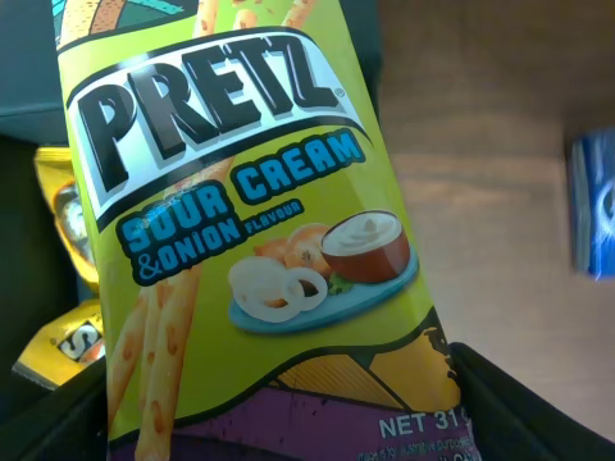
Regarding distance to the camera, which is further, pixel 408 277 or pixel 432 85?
pixel 432 85

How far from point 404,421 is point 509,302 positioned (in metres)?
0.20

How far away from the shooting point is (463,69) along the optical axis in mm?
247

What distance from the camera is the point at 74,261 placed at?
230 millimetres

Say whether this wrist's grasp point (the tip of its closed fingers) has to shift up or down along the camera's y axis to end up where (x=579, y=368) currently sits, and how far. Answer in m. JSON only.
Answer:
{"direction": "down", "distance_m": 0.045}

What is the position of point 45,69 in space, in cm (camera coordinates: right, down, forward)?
(-12.4, -7.6, 18.7)

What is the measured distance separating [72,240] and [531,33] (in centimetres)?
28.6

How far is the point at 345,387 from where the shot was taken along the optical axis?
0.244ft

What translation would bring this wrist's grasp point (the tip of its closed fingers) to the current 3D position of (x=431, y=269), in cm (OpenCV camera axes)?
(7.9, -1.1, 15.7)

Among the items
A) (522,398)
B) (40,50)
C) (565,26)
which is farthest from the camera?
(565,26)

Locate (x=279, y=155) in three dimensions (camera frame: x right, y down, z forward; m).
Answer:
(-0.006, -0.015, 0.084)

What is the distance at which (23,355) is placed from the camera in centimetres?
20.2

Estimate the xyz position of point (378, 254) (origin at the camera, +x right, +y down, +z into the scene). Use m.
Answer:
(0.013, 0.005, 0.080)

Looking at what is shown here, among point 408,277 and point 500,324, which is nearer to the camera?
point 408,277

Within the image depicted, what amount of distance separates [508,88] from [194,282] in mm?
236

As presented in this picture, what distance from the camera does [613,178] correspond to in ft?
0.73

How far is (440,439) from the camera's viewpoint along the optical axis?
0.240 feet

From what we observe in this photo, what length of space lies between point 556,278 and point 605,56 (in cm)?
12.8

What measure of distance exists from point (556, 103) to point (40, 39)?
11.03 inches

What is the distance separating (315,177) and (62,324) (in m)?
0.20

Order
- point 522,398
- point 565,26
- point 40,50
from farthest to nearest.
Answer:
point 565,26 > point 40,50 > point 522,398

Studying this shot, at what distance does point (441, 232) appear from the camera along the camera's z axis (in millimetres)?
251

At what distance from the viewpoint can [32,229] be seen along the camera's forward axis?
0.22 metres

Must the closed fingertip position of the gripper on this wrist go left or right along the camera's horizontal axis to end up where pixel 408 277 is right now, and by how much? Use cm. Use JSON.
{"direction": "right", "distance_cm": 2.6}

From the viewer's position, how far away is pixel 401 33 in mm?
249

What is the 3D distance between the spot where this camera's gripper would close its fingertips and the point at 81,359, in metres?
0.17

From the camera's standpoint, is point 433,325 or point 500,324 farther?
point 500,324
